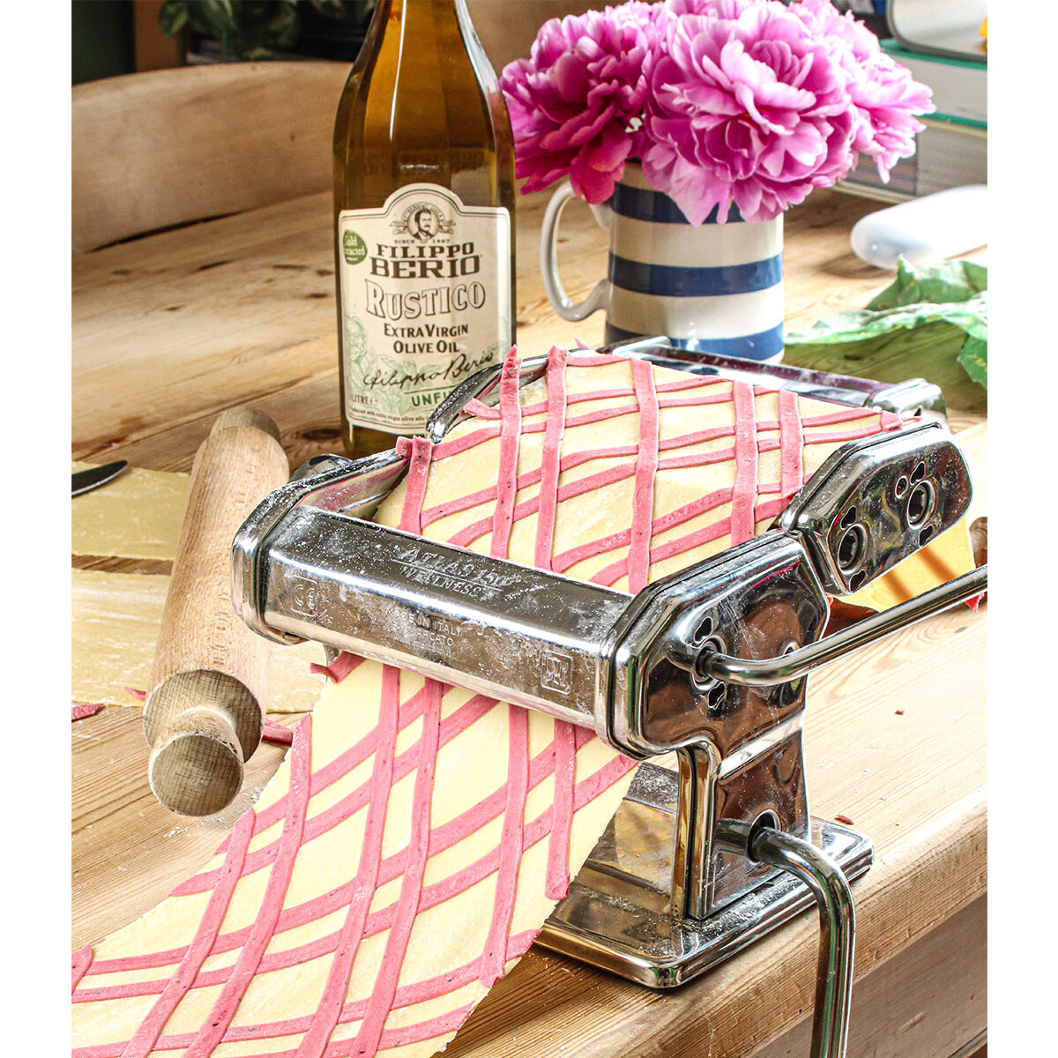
Input: How wide does the hand have to open to take the bottle label at (420, 302)? Roughly is fine. Answer in a sentence.
Output: It's about 0.1m across.
Input: Which is closest to the camera between the wooden chair back at (197, 144) and the bottle label at (420, 302)? Answer in a sentence.
Output: The closer one is the bottle label.
